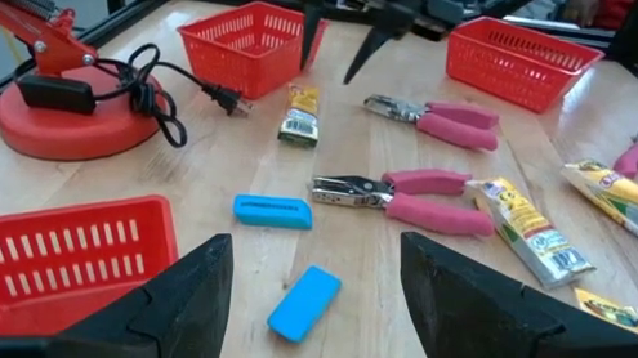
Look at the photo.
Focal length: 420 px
Measuring each object's horizontal distance from the right edge of the image, which is farther, the yellow packet at x=633, y=206 or the eraser at x=303, y=305?
1) the yellow packet
2) the eraser
2
To back off from the yellow packet at x=633, y=206, should the gripper head left or right in the camera's view?
1) left
2) right
1
